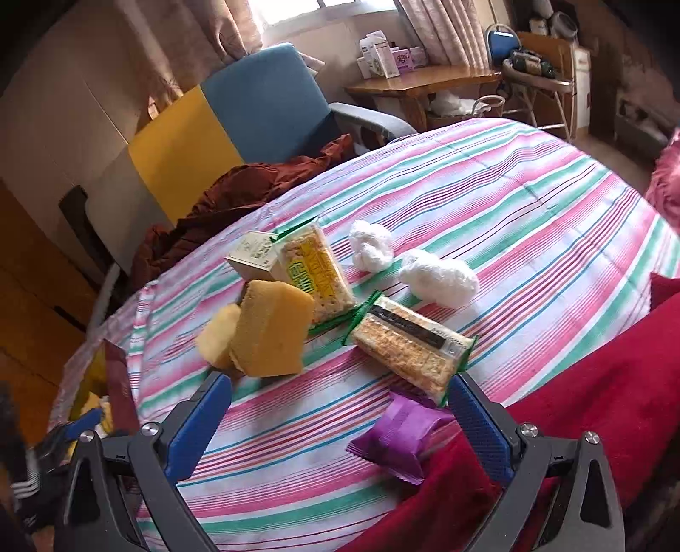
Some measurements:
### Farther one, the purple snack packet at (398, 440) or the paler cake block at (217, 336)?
paler cake block

